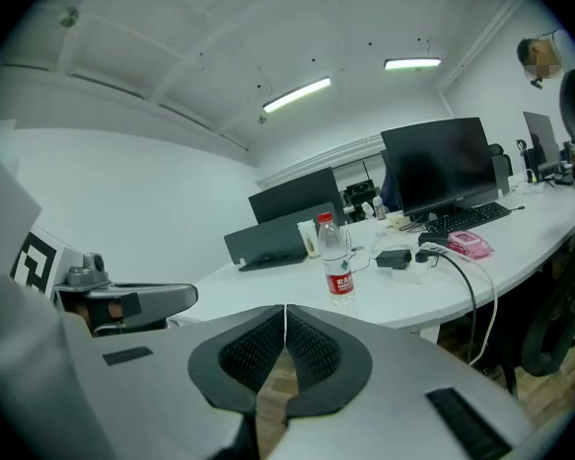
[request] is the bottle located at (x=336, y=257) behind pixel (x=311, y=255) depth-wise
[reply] No
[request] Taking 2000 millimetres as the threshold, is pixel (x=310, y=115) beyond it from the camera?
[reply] Yes
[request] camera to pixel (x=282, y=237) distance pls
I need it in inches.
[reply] 35.4 inches
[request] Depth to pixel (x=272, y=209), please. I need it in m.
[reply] 1.017 metres
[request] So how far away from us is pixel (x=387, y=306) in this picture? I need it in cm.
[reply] 27.2 centimetres
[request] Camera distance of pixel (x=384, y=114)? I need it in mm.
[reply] 2415 millimetres
